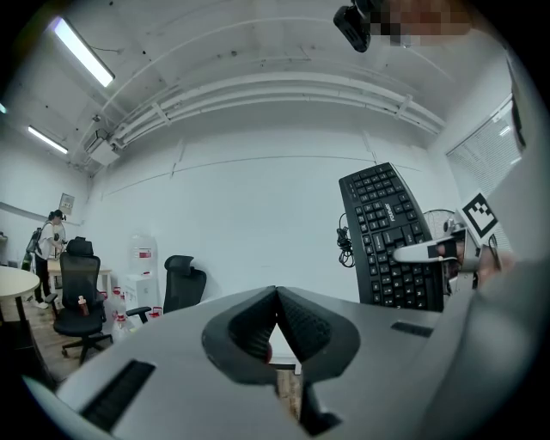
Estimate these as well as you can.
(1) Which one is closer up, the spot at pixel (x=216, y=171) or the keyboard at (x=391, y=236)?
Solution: The closer one is the keyboard at (x=391, y=236).
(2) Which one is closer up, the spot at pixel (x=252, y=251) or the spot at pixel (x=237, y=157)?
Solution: The closer one is the spot at pixel (x=252, y=251).
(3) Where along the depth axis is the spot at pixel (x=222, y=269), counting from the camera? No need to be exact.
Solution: 43 inches.
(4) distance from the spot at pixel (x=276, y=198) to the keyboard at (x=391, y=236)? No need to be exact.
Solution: approx 40 inches
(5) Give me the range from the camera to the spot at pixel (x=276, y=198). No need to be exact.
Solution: About 46 inches.
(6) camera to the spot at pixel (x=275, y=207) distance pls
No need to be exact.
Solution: The depth is 45 inches.
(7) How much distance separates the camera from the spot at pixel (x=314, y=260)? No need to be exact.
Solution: Approximately 40 inches.
